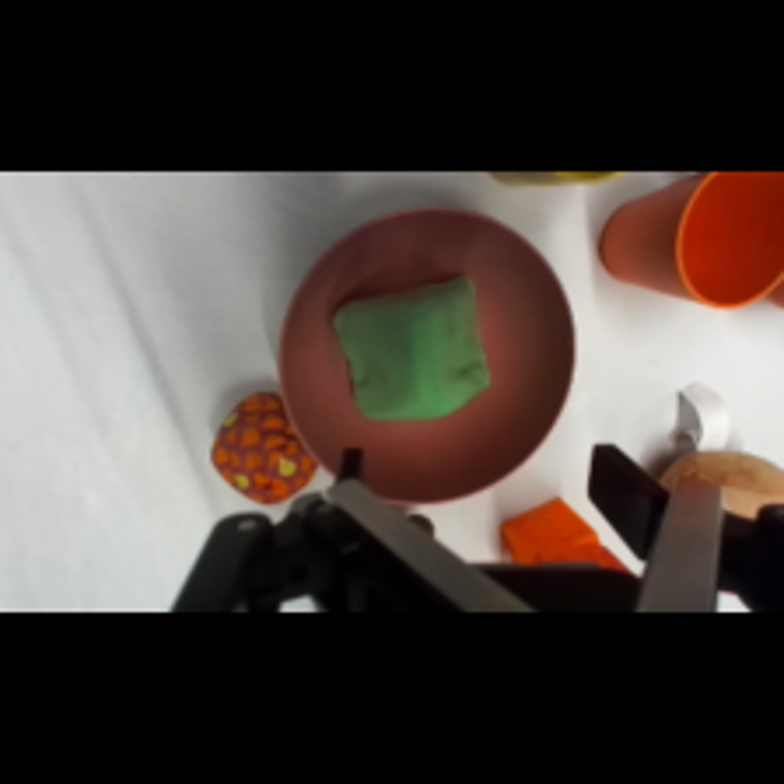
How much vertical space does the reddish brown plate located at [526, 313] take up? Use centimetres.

It stands 5.8 cm high.

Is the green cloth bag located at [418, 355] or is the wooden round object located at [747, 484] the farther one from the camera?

The wooden round object is the farther one.

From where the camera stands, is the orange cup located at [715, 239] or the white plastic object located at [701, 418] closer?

Closer: the orange cup

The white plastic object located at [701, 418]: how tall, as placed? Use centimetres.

Its top is 2.7 cm up.

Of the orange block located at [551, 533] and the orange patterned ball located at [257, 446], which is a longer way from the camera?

Farther: the orange block

